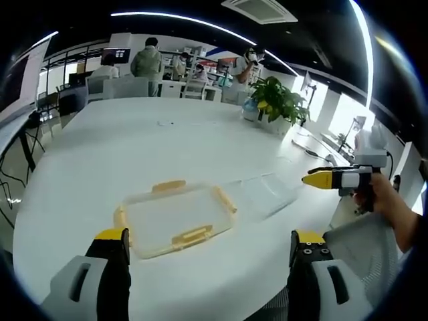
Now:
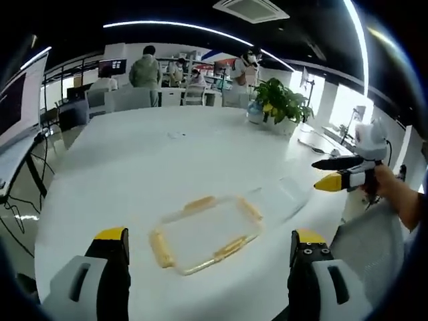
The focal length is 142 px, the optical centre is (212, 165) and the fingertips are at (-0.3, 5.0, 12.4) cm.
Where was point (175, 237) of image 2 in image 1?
[138, 217]
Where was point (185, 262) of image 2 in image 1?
[144, 245]
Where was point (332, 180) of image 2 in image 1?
[322, 176]
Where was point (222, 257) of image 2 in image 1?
[183, 245]
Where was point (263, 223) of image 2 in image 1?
[236, 216]
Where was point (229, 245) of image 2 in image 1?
[189, 233]
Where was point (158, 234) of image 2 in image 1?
[121, 211]
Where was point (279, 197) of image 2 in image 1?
[260, 192]
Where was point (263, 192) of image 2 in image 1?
[244, 186]
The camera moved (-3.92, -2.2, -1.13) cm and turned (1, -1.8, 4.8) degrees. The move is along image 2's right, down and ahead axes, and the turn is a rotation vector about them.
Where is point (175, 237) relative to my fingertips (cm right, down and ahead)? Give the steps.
Same point in image 1: (138, 217)
Lens distortion: too large to triangulate
Depth ≈ 20.6 cm
Right of the camera ≈ -6.1 cm
Down from the camera ≈ 11.8 cm
Offset = (right, down, depth) - fingertips = (-6.1, 11.8, 20.6) - (-0.3, 5.0, 12.4) = (-5.8, 6.8, 8.2) cm
Between the fingers? no
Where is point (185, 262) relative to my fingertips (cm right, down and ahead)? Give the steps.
Same point in image 1: (144, 245)
Lens distortion: too large to triangulate
Depth ≈ 17.2 cm
Right of the camera ≈ -4.0 cm
Down from the camera ≈ 14.4 cm
Offset = (right, down, depth) - fingertips = (-4.0, 14.4, 17.2) - (-0.3, 5.0, 12.4) = (-3.7, 9.4, 4.8) cm
Between the fingers? no
